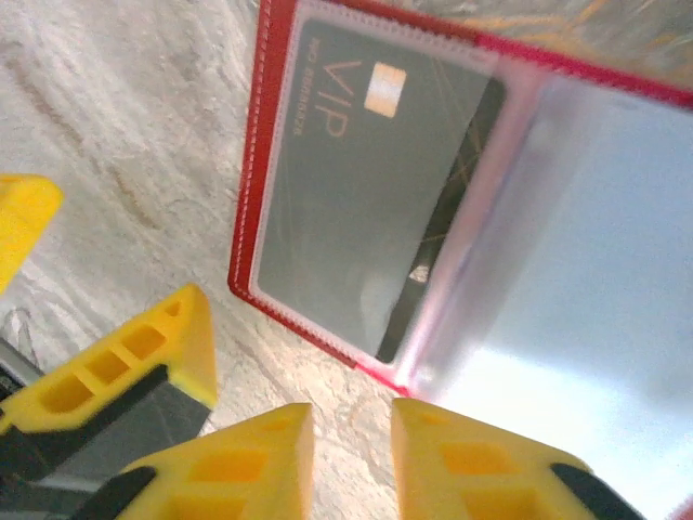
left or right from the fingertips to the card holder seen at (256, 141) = left
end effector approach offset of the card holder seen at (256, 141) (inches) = 2.8
